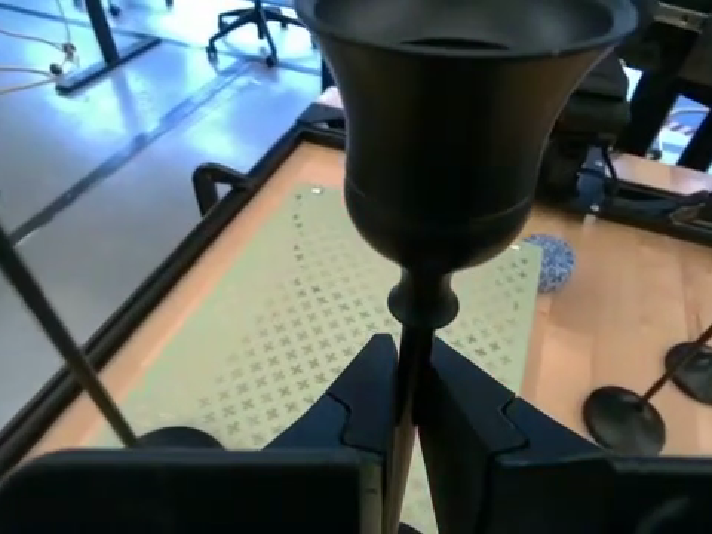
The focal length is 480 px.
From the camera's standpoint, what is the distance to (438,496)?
0.267 feet

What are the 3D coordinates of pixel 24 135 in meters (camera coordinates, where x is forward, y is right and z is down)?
(2.250, -1.563, -0.619)

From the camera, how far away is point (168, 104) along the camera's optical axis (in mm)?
2508

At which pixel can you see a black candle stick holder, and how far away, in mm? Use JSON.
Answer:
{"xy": [465, 104], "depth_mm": 61}

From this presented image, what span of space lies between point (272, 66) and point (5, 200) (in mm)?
1616

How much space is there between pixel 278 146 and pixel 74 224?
151.3cm

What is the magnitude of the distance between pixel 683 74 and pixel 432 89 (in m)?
0.345

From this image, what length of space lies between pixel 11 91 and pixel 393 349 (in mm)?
3191

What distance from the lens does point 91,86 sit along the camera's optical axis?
102.79 inches

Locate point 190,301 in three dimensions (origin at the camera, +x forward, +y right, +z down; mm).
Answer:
(502, -173, 37)

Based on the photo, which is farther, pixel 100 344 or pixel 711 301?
pixel 711 301

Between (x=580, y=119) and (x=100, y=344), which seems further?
(x=580, y=119)

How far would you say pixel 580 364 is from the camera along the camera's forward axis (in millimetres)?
475

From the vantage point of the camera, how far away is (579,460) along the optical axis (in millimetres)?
40

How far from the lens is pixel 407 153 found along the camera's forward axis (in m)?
0.068

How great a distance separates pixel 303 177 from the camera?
0.661 metres

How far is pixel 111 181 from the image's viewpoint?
2038mm

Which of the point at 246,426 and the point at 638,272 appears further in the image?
the point at 638,272
